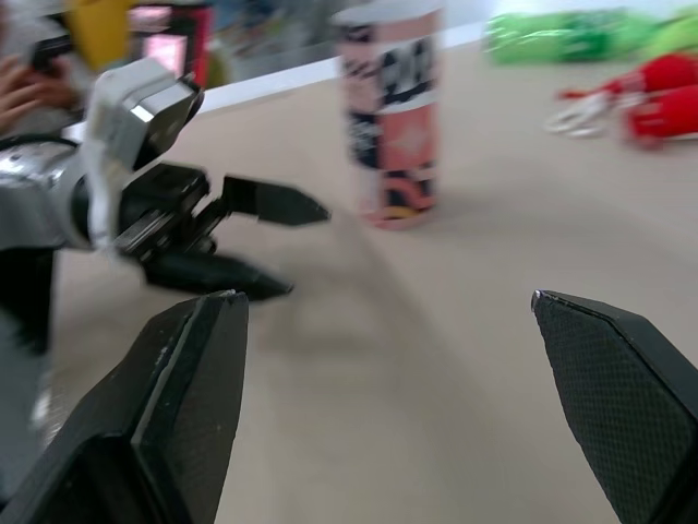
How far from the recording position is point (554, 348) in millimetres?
94

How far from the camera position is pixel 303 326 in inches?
10.42

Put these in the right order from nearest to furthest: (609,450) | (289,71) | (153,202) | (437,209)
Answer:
1. (609,450)
2. (153,202)
3. (437,209)
4. (289,71)

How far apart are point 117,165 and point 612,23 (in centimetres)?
64.8

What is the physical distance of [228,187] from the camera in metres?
0.273

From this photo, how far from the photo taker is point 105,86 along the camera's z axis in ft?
0.623

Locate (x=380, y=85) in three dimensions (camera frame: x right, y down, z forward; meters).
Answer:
(0.019, -0.115, 0.269)

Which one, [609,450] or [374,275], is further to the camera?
[374,275]

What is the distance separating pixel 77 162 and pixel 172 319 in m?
0.224

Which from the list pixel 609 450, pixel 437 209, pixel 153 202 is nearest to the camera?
pixel 609 450

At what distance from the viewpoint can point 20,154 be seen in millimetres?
250

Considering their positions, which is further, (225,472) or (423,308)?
(423,308)

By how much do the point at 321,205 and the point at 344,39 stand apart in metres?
0.110

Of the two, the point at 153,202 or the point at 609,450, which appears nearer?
the point at 609,450

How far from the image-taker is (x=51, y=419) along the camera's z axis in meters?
0.246

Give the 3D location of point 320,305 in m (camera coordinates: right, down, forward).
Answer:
(-0.020, 0.026, 0.278)

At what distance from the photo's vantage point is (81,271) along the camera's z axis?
0.352 meters

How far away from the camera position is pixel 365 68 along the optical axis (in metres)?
0.268

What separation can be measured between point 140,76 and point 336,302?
165 millimetres

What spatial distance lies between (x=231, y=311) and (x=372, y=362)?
158 mm

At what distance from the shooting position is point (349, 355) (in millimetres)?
241

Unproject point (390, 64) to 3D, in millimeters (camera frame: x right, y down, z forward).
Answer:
(25, -123, 259)

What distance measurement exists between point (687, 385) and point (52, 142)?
32.6cm
